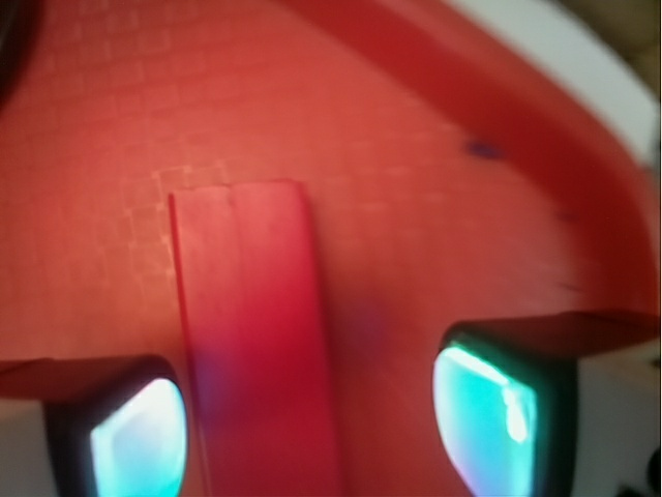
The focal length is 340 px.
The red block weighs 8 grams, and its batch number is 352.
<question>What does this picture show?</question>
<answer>A red rectangular block lies on a textured reddish-orange surface between two gripper fingers with glowing, pale blue-green tips.</answer>
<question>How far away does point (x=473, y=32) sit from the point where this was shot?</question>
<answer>around 7.7 centimeters</answer>
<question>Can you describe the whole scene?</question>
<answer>A long red block rests on a reddish-orange surface with a woven-looking texture, bordered by a curved red rim at the upper right. Two dark gripper fingers with shiny blue-green faces come in from the bottom corners, one on each side of the block. The picture is somewhat blurry, with a whitish area beyond the rim.</answer>
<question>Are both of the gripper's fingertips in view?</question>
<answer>Yes, one is at the lower left and the other at the lower right.</answer>
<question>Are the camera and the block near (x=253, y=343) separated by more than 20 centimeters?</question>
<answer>no</answer>
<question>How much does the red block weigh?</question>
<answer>8 grams</answer>
